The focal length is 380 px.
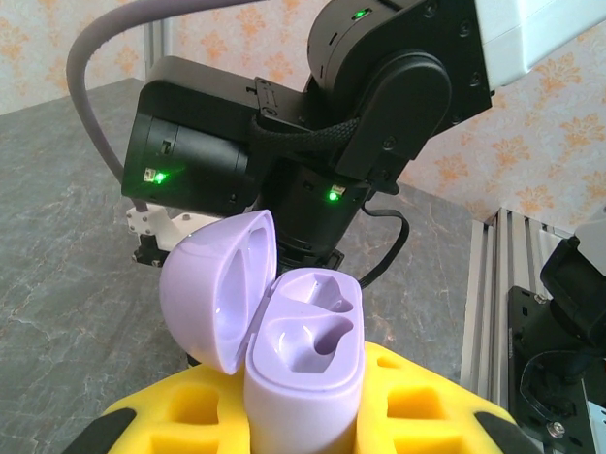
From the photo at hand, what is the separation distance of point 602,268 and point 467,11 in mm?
268

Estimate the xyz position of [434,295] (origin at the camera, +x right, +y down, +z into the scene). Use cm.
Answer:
(15.7, 8.2, 45.7)

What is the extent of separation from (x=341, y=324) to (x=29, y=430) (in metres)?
0.297

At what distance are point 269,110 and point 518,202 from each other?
61.2 cm

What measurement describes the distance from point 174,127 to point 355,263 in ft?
1.106

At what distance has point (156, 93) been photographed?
15.8cm

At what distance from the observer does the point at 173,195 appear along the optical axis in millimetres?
180

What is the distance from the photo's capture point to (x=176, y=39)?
0.756 m

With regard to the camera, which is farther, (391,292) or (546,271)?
(391,292)

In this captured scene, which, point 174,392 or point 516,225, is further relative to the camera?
point 516,225

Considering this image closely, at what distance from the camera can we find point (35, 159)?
492mm

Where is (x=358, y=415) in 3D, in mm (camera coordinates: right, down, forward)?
(9, 30, 61)

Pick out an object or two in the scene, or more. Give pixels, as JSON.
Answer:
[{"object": "lavender charging case", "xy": [304, 367]}]

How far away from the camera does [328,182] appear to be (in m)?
0.191

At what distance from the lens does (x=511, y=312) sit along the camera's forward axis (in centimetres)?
45.6

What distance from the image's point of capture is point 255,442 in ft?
0.203

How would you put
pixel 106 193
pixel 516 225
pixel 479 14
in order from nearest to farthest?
pixel 479 14 < pixel 106 193 < pixel 516 225

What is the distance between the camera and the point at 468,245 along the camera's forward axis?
21.84 inches
